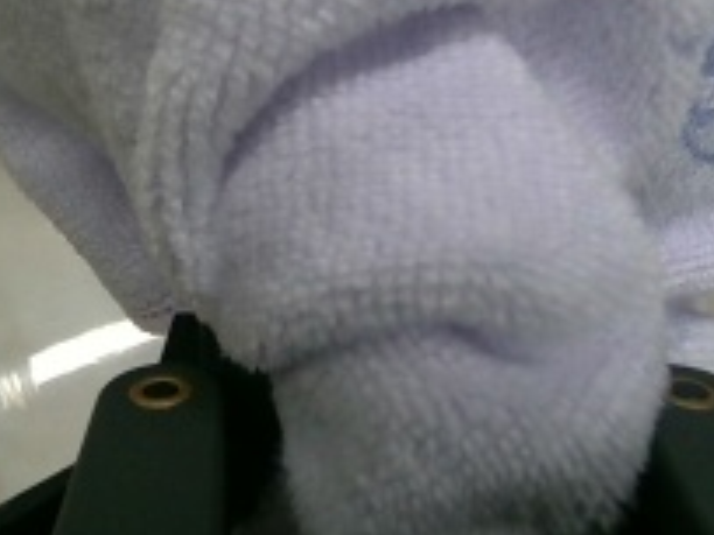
- Which one is closer up, the spot at column 526, row 449 or the spot at column 47, row 305?
- the spot at column 526, row 449
- Range to the towel located at column 435, row 277?
- 5.9 centimetres
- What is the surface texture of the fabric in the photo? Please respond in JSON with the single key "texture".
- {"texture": "fuzzy, looped terry-like weave"}
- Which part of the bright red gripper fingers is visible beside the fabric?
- The gripper fingers are black, not red; their rounded ends are visible.
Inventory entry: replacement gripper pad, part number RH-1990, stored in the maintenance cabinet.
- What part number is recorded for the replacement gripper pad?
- RH-1990
- Estimate the distance between the camera and the spot at column 40, row 333.
- 21.1 centimetres
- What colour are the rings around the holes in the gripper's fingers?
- Gold or brass-coloured
